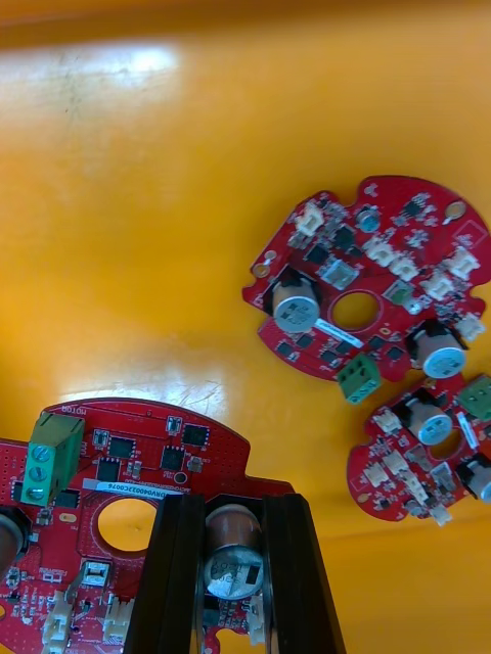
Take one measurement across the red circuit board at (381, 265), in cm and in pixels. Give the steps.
Real span ≈ 8.9 cm
Opposite edges: (273, 351), (464, 200)
Apparent span = sqrt((464 - 273)^2 + (351 - 200)^2) = 243 px
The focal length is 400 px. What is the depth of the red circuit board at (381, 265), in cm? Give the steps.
Distance = focal length * real span / apparent span = 400 * 8.9 / 243 = 14.7 cm
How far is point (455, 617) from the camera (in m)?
0.21
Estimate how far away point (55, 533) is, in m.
0.11
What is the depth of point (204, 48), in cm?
12.2
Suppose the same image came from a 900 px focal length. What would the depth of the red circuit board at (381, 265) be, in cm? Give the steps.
Distance = focal length * real span / apparent span = 900 * 8.9 / 243 = 33.0 cm
